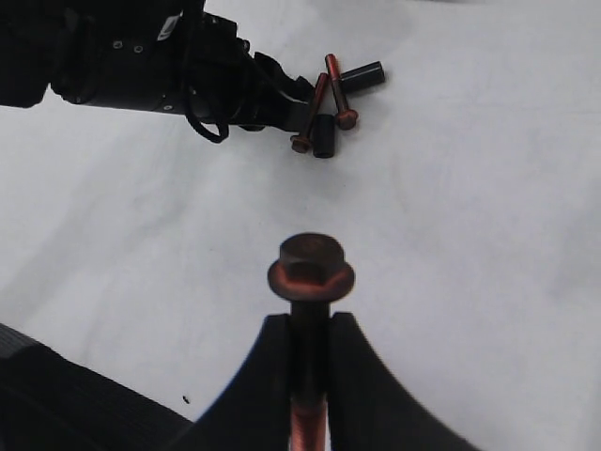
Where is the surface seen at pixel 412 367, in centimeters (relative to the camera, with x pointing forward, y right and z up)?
(32.3, 7.4, -11.3)

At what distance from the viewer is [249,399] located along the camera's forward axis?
7.8 cm

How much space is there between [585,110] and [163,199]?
346mm

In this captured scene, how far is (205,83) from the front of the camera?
281mm

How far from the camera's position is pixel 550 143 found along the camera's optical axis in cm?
32.4

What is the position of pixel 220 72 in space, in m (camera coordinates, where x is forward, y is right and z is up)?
(0.287, -0.054, 0.082)

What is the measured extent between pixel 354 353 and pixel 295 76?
34.5cm

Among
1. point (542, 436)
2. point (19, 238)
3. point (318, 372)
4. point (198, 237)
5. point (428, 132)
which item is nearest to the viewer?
point (318, 372)

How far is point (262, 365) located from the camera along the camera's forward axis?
3.48 inches

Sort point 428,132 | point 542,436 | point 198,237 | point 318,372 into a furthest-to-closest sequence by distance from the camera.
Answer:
point 198,237
point 428,132
point 542,436
point 318,372

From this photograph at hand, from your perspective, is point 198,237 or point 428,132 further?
point 198,237

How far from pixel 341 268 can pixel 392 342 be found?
25.2 centimetres

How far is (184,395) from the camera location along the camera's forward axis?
1.231 feet

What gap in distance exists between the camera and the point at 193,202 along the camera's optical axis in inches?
16.30

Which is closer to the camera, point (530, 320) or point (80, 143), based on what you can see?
point (530, 320)

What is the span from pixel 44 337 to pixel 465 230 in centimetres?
38.8

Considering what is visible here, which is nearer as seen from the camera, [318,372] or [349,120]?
[318,372]

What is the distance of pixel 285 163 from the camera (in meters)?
0.39

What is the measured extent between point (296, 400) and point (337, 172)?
0.923 ft

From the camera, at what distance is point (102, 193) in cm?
45.0

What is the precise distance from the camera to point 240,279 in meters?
0.38

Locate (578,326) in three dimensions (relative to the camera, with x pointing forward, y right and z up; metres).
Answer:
(0.295, 0.173, -0.077)

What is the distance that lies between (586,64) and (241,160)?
27.3 cm
